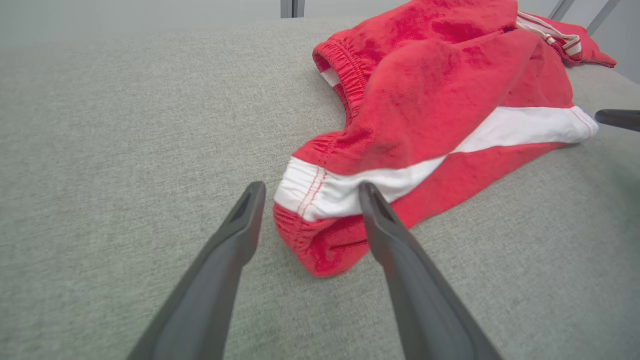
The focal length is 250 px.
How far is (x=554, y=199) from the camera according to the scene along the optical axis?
175 mm

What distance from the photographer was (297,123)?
0.611ft

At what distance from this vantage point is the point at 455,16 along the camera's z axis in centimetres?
19.8

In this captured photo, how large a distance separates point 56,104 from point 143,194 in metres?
0.13

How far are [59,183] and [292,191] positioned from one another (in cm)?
14.9

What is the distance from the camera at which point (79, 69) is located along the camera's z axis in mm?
216

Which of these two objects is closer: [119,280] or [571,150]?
[119,280]

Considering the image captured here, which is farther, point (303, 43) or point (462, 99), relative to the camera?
point (303, 43)

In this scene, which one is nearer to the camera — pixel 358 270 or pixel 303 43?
pixel 358 270

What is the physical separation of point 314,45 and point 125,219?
24.2cm

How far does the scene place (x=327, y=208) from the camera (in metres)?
0.10

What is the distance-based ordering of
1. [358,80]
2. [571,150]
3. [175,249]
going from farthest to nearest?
[571,150] > [358,80] > [175,249]

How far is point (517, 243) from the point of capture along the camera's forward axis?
15.1cm

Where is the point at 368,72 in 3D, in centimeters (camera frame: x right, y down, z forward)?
(3.7, -7.6, 18.1)

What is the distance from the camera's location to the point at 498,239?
151mm

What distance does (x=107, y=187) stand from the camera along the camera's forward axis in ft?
0.46

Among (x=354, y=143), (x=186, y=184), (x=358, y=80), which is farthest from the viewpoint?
(x=358, y=80)

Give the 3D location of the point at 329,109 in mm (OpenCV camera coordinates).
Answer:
(8, -52, 199)

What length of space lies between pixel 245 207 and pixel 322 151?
40 millimetres

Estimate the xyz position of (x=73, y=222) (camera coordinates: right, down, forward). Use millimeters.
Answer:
(-133, 26, 127)

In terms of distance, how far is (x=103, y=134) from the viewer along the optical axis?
0.17 m

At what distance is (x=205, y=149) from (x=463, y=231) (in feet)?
0.57

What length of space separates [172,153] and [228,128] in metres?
0.04
